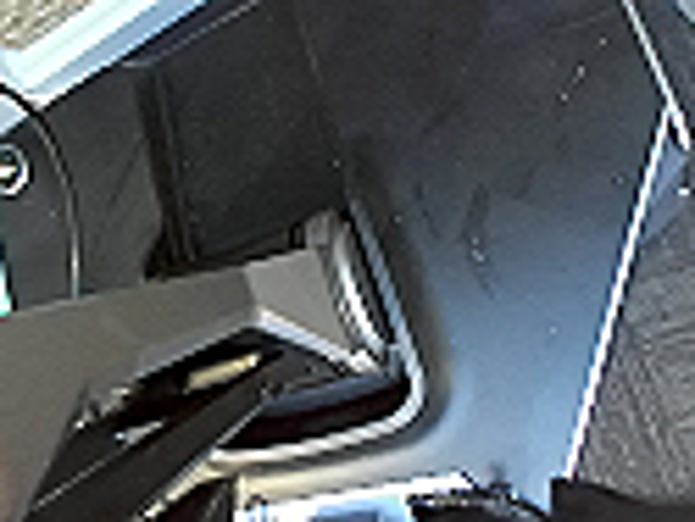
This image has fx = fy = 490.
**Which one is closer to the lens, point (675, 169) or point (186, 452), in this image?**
point (186, 452)

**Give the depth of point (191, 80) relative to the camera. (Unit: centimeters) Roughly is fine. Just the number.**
52

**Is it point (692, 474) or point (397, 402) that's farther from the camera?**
point (692, 474)

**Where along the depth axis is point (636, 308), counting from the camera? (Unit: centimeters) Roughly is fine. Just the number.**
61

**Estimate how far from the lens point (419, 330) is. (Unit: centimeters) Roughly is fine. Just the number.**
40

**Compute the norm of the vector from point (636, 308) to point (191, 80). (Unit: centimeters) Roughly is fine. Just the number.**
59

